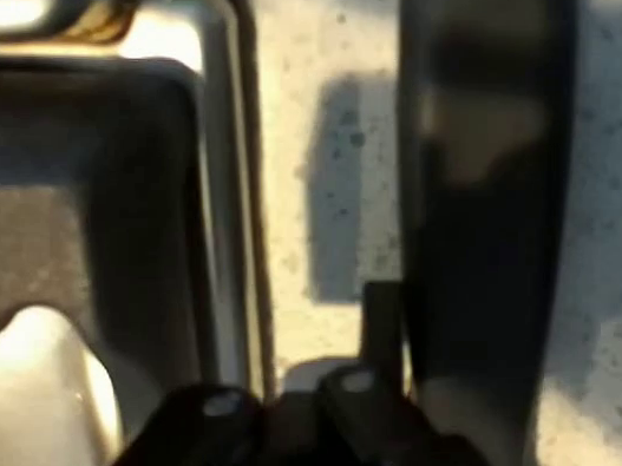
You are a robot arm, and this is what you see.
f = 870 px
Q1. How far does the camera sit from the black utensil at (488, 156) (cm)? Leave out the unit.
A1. 14.5

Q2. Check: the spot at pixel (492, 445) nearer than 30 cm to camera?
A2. Yes

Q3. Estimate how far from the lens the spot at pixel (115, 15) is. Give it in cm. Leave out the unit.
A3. 14.0

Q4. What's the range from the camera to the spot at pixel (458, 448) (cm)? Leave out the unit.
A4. 9.9

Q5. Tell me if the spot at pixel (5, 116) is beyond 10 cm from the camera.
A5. Yes

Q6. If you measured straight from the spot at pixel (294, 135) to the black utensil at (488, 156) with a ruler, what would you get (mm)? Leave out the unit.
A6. 38

